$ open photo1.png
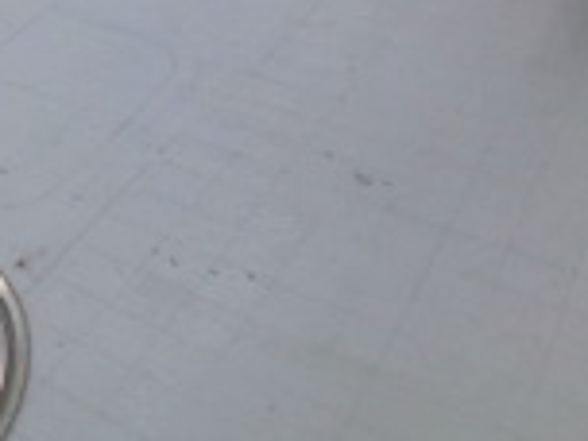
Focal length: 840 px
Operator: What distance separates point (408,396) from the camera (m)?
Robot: 0.291 m.
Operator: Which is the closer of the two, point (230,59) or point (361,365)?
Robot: Point (361,365), I think.
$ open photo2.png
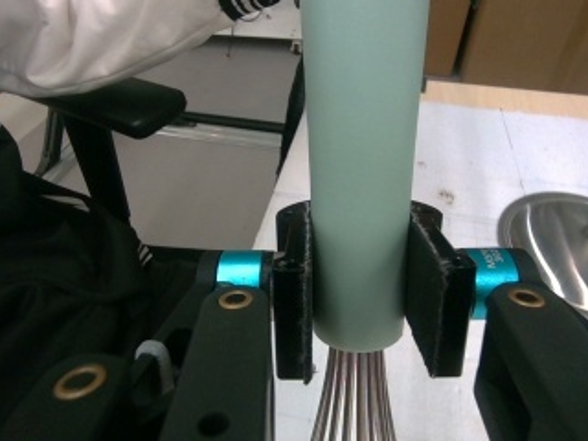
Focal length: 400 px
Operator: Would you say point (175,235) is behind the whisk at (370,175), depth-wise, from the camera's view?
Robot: yes
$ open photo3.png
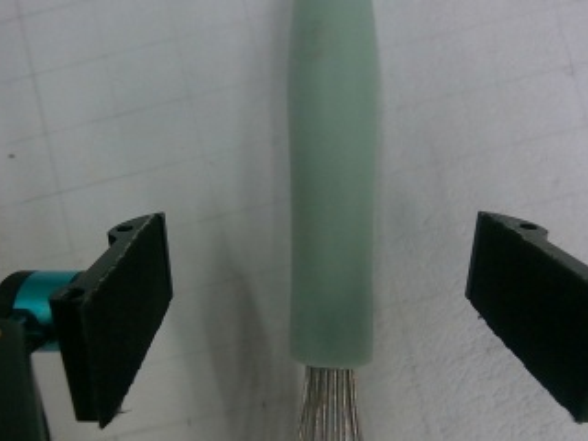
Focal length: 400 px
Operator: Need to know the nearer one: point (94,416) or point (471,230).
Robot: Going with point (94,416).
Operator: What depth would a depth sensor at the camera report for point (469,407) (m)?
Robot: Close to 0.124 m.
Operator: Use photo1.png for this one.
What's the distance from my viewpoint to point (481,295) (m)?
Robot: The camera is 0.324 m from point (481,295).
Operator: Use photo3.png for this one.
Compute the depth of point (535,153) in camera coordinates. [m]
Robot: Depth: 0.126 m.
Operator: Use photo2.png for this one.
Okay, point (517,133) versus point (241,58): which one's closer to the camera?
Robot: That would be point (517,133).
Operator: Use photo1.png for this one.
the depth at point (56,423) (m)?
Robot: 0.273 m or so.
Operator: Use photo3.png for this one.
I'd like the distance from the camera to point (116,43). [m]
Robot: Roughly 0.124 m from the viewpoint.
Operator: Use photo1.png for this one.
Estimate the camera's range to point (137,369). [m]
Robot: I'd say 0.290 m.
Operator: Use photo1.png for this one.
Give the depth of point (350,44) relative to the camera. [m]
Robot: 0.445 m or so.
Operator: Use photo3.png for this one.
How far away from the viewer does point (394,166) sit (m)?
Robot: Somewhere near 0.125 m.
